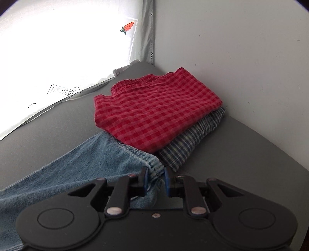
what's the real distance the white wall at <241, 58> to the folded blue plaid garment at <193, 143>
About 24.3 cm, straight-line.

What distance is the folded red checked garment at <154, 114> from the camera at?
25.7 cm, roughly.

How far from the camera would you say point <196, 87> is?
Looks like 33.9 cm.

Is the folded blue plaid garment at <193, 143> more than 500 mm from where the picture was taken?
No

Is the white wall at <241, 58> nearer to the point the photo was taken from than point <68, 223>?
No

